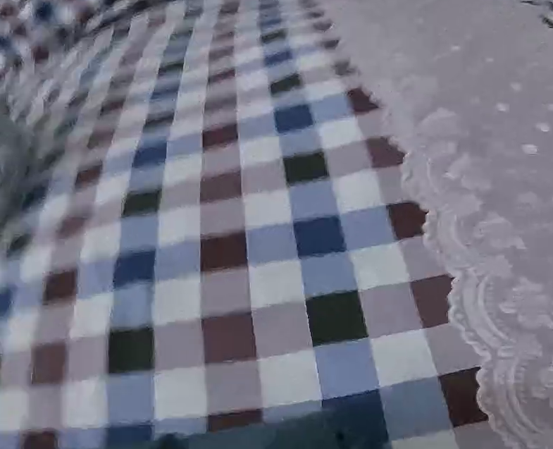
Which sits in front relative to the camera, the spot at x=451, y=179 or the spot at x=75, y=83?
The spot at x=451, y=179.

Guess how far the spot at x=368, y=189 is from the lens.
233mm.

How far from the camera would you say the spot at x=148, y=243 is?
235mm.

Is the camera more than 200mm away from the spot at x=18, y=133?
Yes.

